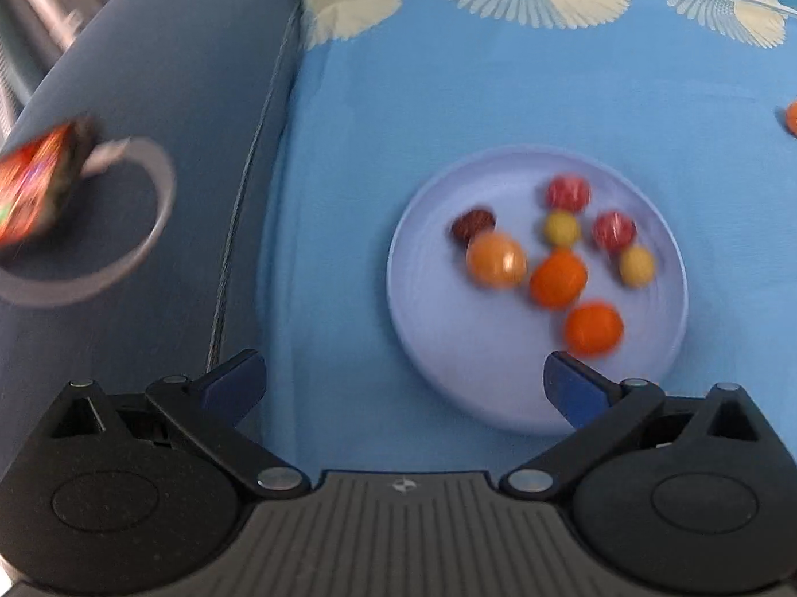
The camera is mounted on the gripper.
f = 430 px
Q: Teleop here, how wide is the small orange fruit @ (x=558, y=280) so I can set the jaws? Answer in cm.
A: 3.8 cm
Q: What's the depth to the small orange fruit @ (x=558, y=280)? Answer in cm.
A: 24.6 cm
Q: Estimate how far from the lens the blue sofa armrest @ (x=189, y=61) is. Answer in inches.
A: 10.0 in
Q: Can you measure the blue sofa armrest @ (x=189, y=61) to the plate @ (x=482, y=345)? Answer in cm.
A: 27.9 cm
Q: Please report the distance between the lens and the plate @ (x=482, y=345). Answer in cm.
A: 25.6 cm
